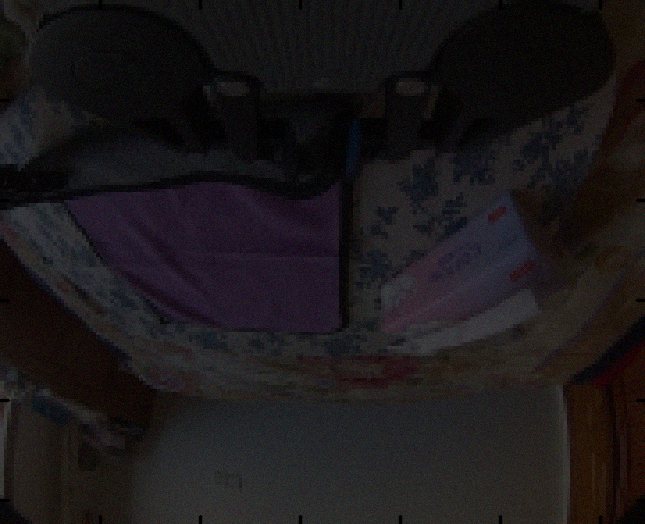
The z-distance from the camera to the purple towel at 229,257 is 26.6 cm.
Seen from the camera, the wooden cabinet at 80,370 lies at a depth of 97.3 cm.
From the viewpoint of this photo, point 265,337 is 44.2 cm away.
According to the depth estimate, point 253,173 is 16.2 cm from the camera.
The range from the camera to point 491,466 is 103.6 cm.
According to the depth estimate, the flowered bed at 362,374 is 61.8 cm from the camera.
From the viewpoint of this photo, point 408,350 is 24.0 cm away.
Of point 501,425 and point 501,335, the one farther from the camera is point 501,425.
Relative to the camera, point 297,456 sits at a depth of 126.0 cm.
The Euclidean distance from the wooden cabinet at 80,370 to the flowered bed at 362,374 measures 130.0 cm.
